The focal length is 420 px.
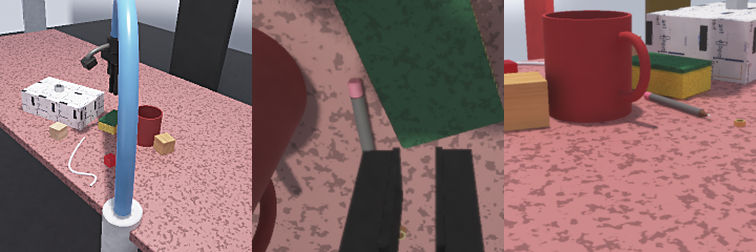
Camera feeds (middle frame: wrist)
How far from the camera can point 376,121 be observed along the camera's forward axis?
275 millimetres

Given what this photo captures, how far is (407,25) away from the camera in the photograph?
0.198 metres

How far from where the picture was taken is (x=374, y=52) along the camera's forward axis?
208 mm

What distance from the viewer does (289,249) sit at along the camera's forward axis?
35.0 centimetres
